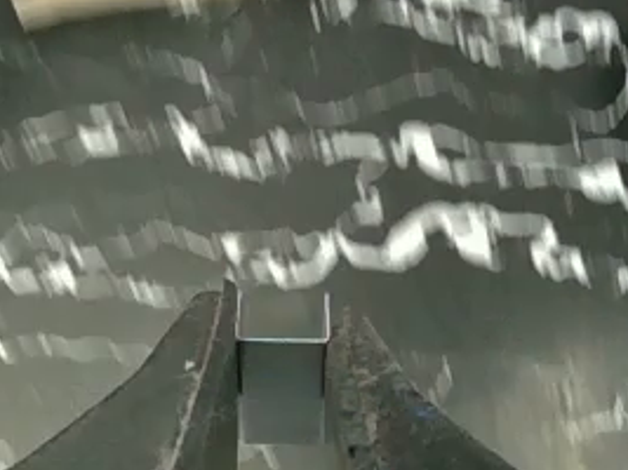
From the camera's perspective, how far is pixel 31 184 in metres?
0.428

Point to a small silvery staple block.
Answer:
(283, 379)

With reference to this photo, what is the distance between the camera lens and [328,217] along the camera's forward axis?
0.419 metres

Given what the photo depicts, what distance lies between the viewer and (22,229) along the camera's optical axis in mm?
418

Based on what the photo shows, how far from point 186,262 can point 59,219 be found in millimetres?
57

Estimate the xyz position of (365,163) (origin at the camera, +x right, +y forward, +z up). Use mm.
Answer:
(22, 432, 31)

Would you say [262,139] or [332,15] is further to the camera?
[332,15]

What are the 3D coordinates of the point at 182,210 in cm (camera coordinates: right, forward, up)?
(-5.5, 42.1, 1.0)

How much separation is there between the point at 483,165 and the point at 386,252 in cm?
5.9

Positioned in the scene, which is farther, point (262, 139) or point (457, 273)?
point (262, 139)

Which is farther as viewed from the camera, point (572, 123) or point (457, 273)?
point (572, 123)

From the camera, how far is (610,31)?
46.4cm

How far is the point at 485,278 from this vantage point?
40.4 cm

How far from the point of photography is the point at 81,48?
463 mm

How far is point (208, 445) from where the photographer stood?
9.6 centimetres

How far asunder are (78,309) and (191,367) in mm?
295

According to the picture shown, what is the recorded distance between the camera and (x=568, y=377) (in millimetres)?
384

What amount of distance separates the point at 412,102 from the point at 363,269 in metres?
0.085
